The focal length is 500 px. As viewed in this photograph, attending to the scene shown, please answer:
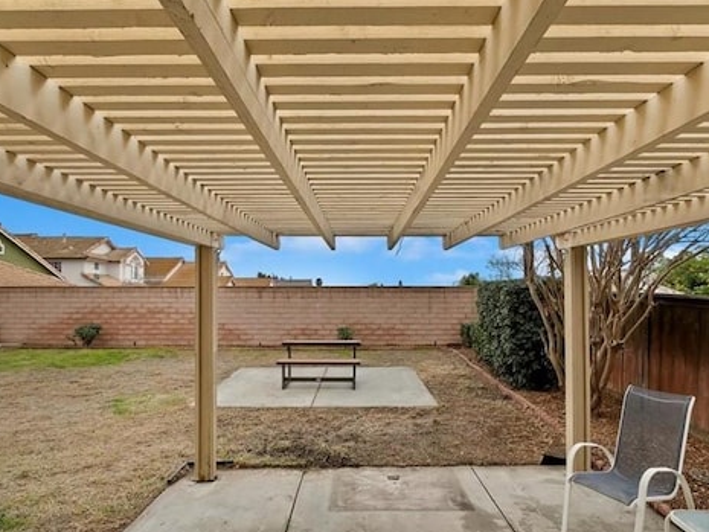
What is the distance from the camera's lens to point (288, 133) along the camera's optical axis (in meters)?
2.42

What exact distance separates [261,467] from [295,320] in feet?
28.7

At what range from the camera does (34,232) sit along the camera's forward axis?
107 ft

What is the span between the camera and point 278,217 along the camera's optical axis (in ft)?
16.0

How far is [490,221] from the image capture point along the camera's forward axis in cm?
444

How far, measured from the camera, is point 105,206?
10.6ft

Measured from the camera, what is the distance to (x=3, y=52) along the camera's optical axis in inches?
62.2

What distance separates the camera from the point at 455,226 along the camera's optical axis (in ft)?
18.4

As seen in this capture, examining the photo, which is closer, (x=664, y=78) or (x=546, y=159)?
(x=664, y=78)

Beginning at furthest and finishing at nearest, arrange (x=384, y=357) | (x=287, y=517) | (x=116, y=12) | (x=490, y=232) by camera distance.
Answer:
(x=384, y=357)
(x=490, y=232)
(x=287, y=517)
(x=116, y=12)

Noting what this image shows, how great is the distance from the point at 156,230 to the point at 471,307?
10.7 m

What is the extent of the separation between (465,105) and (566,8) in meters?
0.54

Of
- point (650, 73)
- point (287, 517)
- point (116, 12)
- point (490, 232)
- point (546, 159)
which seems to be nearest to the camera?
point (116, 12)

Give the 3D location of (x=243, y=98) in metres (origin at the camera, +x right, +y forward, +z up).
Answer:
(-0.36, 1.62, 0.54)

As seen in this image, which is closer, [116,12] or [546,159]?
[116,12]

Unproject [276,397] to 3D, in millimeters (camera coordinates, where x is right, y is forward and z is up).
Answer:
(-1193, 7554, -2017)

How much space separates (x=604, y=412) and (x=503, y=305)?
2408mm

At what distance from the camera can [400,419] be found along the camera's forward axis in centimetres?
627

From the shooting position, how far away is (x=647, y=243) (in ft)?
18.7

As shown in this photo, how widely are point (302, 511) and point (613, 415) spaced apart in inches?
171

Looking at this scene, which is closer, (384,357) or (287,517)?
(287,517)

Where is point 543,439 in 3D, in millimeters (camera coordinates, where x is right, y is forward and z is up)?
(2060, 5345, -1897)

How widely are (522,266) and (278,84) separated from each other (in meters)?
6.52
